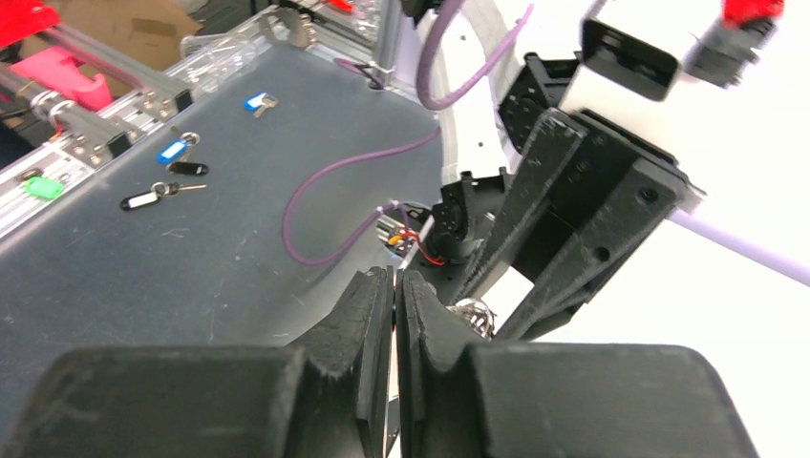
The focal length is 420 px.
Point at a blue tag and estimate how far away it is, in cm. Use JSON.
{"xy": [178, 147], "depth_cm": 58.9}
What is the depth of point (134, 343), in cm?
43.7
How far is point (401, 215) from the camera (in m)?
0.59
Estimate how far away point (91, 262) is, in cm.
47.8
